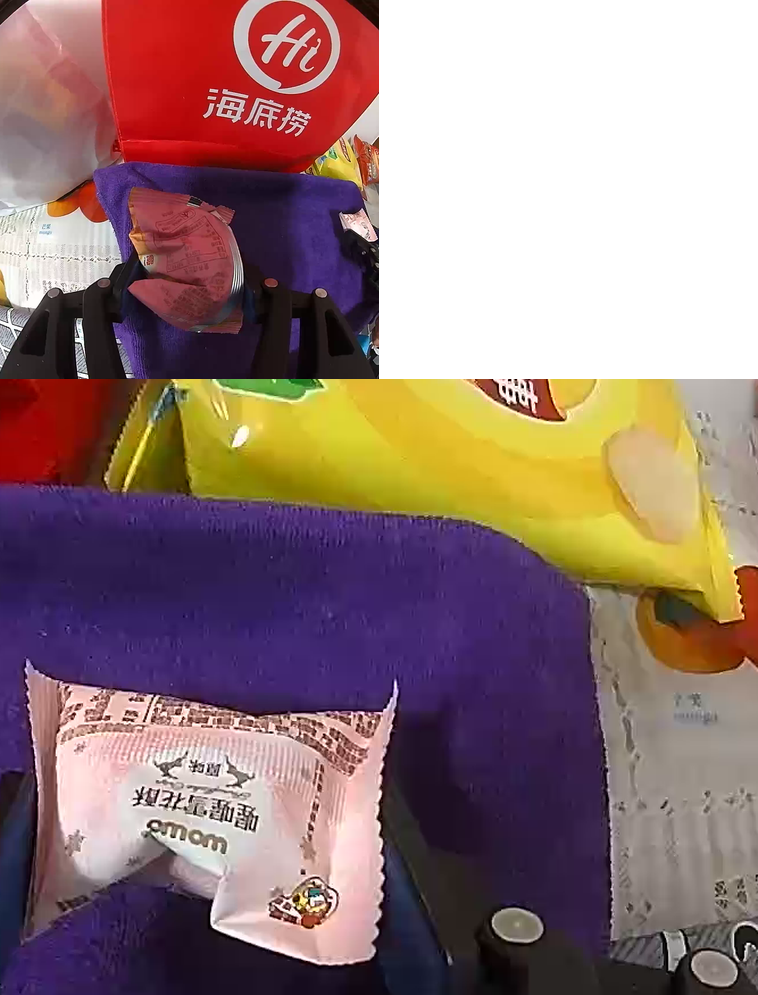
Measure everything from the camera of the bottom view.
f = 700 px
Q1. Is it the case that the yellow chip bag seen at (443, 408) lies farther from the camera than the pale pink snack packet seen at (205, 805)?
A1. Yes.

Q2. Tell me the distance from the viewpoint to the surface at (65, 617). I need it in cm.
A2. Somewhere near 15.6 centimetres.

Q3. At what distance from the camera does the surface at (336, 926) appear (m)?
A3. 0.097 metres.

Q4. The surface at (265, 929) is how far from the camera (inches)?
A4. Around 3.7 inches.

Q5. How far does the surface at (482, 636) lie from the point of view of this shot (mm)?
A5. I'd estimate 154 millimetres.

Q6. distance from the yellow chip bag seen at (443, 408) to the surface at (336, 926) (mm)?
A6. Around 137 millimetres.

